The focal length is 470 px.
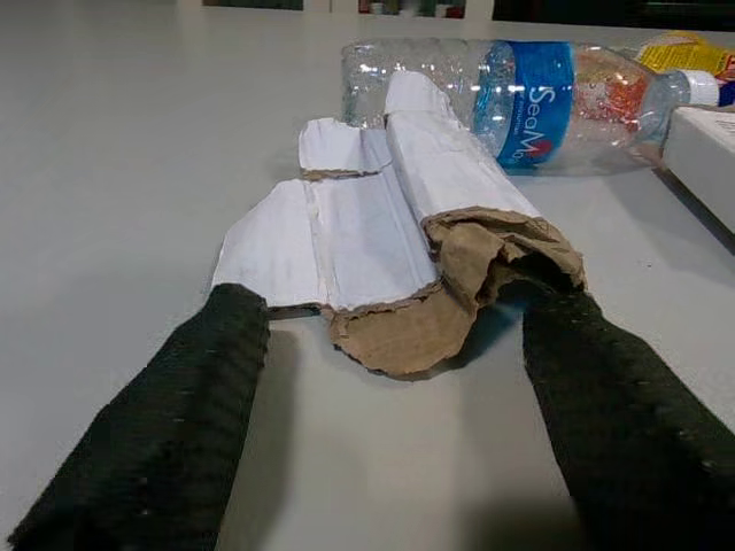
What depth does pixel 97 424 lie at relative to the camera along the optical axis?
0.203ft

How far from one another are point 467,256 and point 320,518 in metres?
0.06

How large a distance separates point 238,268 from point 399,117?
0.07 meters

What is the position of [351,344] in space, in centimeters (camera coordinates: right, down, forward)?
(-0.4, 1.8, 11.1)

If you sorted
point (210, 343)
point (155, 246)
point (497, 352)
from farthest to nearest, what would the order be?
point (155, 246), point (497, 352), point (210, 343)

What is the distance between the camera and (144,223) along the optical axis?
15.8 cm

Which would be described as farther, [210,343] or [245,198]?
[245,198]

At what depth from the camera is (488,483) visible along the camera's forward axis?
3.39 inches

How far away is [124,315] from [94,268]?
2.7 centimetres

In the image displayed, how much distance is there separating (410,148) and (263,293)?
0.06 m

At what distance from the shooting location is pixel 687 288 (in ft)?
0.44

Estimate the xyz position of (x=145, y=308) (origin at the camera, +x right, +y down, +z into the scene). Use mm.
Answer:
(-59, 10, 124)

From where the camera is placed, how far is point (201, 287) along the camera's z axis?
132 millimetres

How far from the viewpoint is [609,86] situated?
0.604ft

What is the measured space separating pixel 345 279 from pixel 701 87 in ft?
0.56

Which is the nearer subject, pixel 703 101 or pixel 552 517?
pixel 552 517

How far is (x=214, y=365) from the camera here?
0.07 metres

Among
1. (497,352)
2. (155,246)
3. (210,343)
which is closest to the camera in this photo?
(210,343)

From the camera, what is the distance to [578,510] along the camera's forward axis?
8.2 cm

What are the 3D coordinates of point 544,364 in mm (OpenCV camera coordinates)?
(37, 19, 96)

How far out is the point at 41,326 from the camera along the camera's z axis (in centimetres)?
11.9

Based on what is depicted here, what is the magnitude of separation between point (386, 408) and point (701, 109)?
0.17 meters

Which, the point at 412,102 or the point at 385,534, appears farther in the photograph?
the point at 412,102
